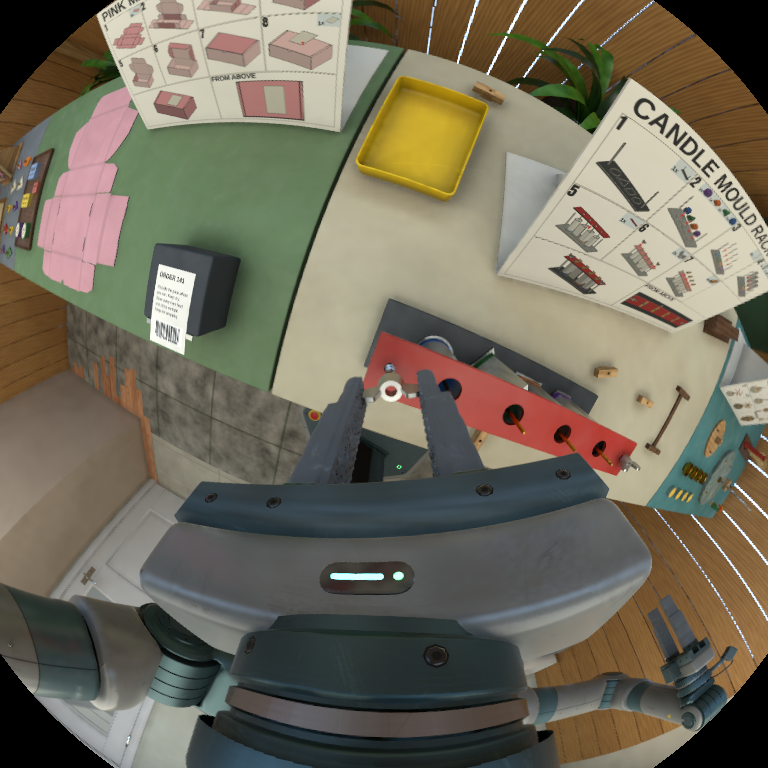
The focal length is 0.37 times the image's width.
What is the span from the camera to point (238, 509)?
6.9cm

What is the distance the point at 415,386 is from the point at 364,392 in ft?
0.119

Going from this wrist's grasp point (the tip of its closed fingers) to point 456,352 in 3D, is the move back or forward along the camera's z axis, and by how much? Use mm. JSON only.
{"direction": "forward", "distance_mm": 168}

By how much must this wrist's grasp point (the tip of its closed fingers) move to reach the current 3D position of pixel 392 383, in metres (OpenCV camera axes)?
(0.001, -0.004, -0.009)

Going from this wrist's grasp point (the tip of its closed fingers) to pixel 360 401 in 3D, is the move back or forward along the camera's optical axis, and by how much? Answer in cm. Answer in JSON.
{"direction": "back", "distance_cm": 2.1}

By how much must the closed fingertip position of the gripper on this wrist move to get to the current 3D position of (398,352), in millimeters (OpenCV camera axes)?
(7, -31, 39)

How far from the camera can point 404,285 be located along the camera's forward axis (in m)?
0.359

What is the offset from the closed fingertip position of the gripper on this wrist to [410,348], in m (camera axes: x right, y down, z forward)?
(0.018, -0.034, 0.037)

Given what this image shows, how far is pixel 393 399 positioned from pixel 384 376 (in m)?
0.018

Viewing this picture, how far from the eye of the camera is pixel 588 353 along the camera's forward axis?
37.8 centimetres

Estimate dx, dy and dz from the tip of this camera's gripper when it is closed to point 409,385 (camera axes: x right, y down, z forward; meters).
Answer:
(0.013, -0.002, -0.007)

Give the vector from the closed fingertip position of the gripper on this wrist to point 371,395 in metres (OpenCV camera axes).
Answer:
(-0.014, 0.005, -0.015)

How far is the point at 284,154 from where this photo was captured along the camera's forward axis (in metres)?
0.292

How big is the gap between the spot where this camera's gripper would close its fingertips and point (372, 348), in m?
0.180

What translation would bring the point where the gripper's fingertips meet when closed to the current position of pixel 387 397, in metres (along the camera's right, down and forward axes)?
(-0.003, 0.006, -0.005)

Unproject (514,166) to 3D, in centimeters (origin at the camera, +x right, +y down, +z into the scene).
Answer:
(18.3, -30.5, 28.4)

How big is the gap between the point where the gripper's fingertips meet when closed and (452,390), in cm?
11.8

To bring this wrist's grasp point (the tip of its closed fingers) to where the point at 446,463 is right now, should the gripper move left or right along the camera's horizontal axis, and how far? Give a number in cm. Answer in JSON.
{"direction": "right", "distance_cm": 1.7}

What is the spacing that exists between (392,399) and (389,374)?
0.060 ft

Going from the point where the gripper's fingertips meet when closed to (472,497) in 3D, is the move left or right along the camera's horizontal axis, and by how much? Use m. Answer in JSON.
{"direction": "right", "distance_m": 0.017}
